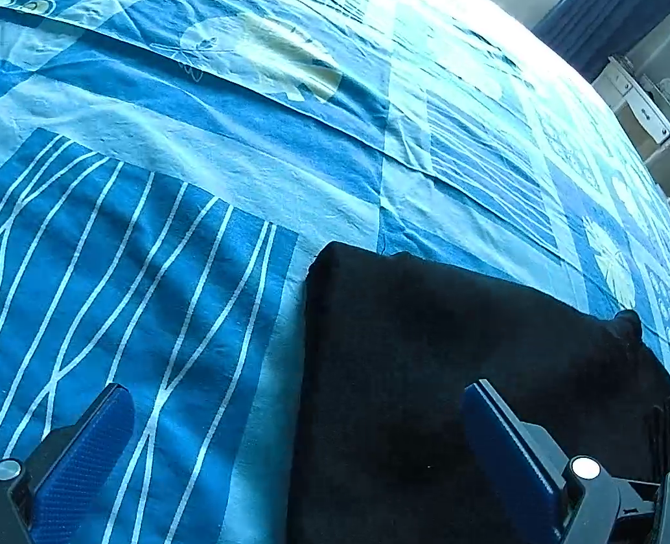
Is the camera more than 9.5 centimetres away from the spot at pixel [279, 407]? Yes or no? Yes
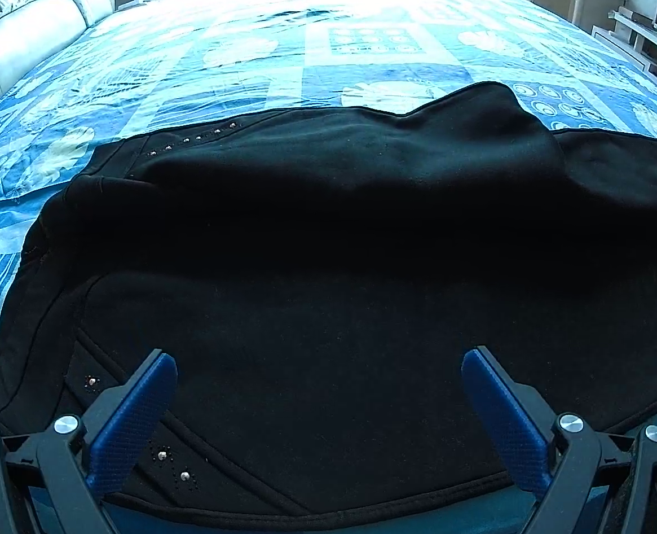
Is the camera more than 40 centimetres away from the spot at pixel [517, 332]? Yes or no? No
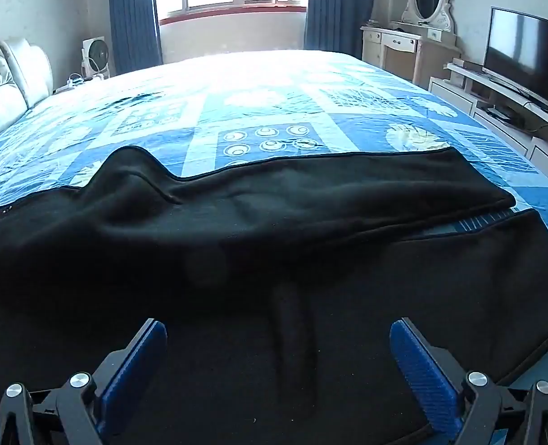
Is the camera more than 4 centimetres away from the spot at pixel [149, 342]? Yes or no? Yes
